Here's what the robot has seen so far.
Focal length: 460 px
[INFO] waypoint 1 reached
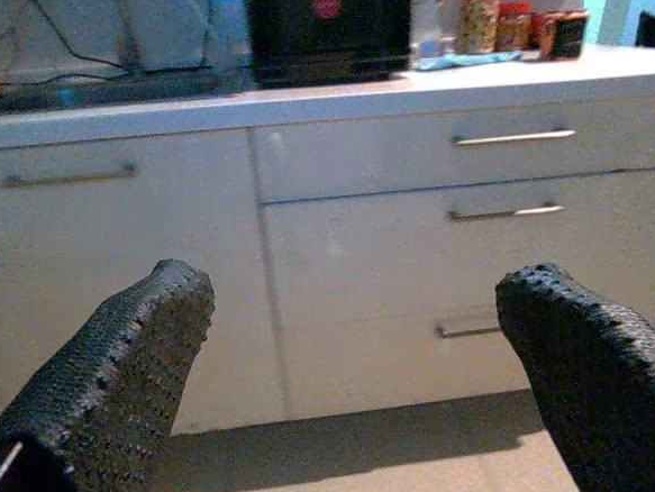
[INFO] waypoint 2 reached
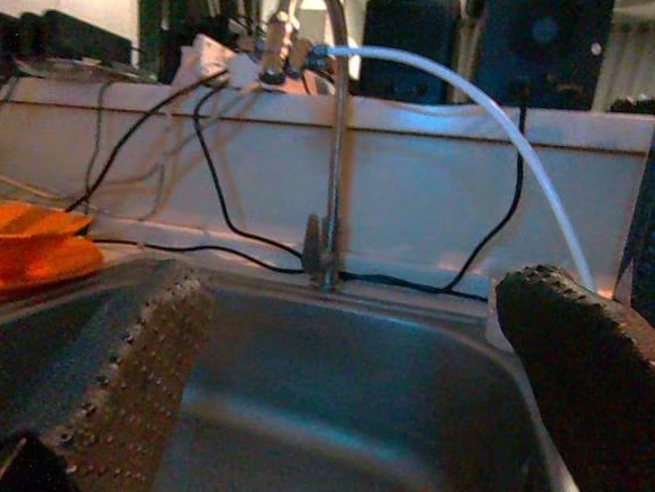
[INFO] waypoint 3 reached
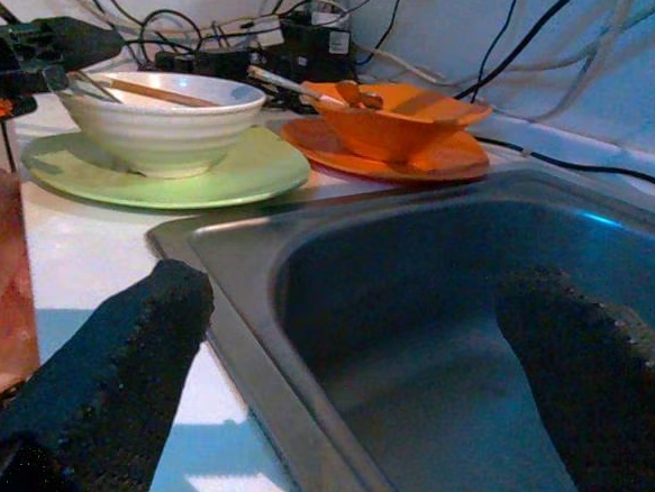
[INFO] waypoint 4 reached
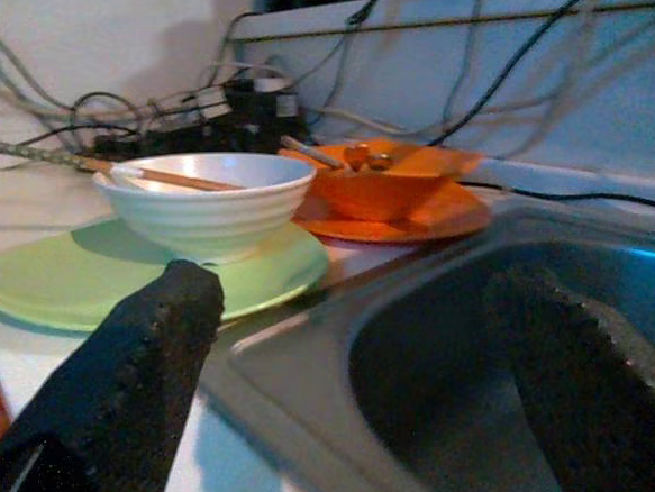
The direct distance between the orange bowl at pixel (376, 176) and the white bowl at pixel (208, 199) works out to 16.1 centimetres.
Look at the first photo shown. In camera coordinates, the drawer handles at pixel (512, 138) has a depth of 71.2 centimetres.
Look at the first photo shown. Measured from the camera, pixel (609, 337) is 6.9 centimetres away.
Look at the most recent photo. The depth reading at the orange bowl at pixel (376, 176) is 38.4 centimetres.
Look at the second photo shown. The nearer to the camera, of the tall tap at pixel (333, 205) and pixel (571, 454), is pixel (571, 454).
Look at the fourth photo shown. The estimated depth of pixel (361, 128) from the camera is 70.9 centimetres.
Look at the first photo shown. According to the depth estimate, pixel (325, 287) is 80.6 centimetres from the camera.
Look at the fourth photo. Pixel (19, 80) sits 67.5 centimetres from the camera.
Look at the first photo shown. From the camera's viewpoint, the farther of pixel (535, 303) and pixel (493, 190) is pixel (493, 190).
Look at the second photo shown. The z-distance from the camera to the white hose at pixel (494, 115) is 28.9 centimetres.
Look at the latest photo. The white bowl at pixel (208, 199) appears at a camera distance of 27.5 centimetres.
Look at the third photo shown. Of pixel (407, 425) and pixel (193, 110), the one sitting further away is pixel (407, 425).
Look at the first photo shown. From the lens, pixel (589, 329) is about 7.3 centimetres away.
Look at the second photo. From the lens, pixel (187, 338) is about 8.5 centimetres away.
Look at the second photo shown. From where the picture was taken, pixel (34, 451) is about 5.0 centimetres away.
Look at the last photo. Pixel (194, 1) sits 82.5 centimetres from the camera.
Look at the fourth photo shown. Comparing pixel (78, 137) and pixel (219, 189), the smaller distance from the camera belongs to pixel (219, 189).
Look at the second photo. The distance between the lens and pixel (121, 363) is 6.2 centimetres.
